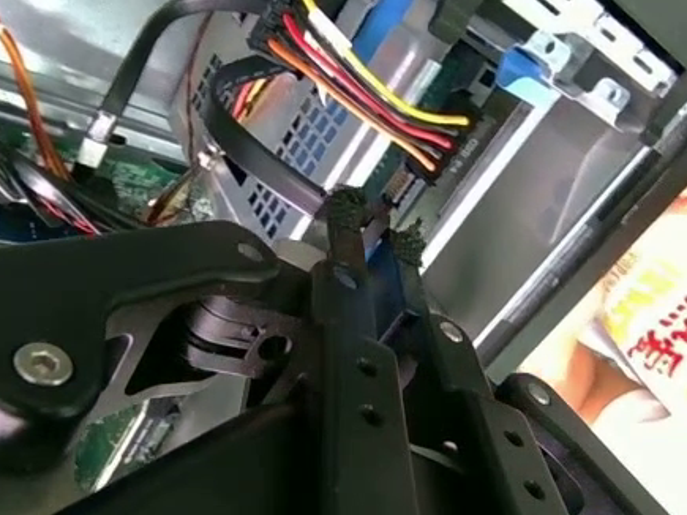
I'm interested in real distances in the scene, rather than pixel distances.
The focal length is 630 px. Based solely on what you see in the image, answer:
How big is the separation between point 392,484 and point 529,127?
0.145 metres

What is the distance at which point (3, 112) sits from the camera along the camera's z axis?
260mm

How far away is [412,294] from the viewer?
135 millimetres

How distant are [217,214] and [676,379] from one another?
0.532m

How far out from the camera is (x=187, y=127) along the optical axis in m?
0.275

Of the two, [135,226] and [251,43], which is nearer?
[251,43]

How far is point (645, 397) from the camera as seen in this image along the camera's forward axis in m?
0.706

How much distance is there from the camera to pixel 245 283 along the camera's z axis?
4.18 inches

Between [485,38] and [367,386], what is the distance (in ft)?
0.379

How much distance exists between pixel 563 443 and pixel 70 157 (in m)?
0.248

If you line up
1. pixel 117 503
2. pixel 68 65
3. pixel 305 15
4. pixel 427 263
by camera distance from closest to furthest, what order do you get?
pixel 117 503 → pixel 305 15 → pixel 427 263 → pixel 68 65

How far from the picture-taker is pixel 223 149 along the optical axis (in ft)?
0.510

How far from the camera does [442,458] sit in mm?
93

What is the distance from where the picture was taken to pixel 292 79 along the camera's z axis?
0.220m

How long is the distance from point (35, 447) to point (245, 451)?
0.024 metres

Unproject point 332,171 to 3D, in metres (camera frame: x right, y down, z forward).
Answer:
(-0.004, -0.026, 0.194)

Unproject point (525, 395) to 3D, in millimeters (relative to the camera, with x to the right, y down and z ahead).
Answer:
(33, 25, 116)

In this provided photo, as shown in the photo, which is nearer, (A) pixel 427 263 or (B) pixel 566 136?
(A) pixel 427 263

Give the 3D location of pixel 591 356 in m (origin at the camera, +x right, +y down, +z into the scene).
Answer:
(0.282, 0.113, 0.723)

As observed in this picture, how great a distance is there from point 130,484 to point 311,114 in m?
0.160

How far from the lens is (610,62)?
0.176 meters

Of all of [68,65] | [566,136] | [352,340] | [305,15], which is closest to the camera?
[352,340]

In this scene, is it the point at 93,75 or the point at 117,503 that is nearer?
the point at 117,503
